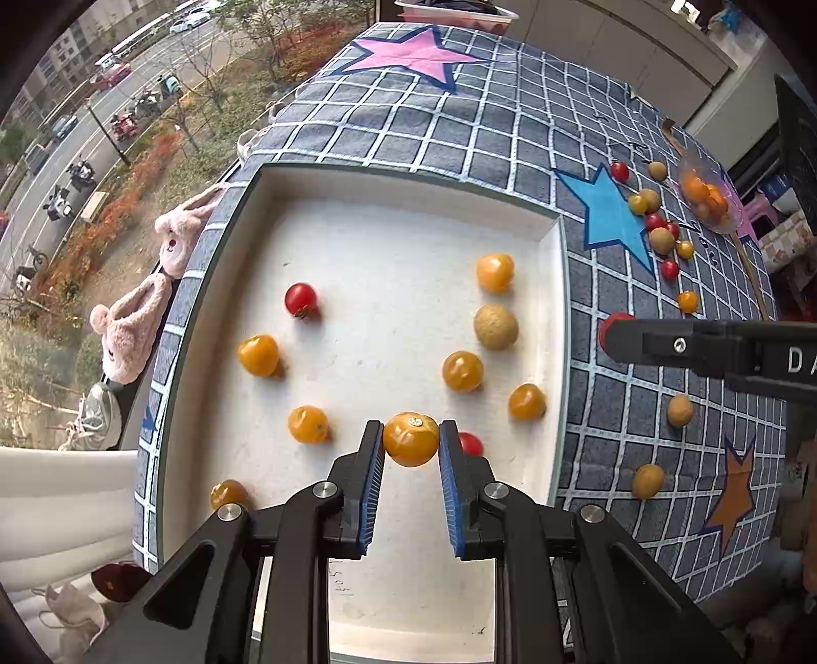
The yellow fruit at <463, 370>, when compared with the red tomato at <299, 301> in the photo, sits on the right.
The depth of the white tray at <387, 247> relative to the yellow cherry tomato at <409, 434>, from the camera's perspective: farther.
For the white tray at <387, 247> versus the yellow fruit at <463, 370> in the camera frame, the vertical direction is up.
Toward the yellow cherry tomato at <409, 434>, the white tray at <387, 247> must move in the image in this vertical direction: down.
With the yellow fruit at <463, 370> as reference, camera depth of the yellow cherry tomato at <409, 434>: closer.
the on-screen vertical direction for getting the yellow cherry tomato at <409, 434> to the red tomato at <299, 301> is up
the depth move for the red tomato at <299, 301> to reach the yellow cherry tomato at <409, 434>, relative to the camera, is closer
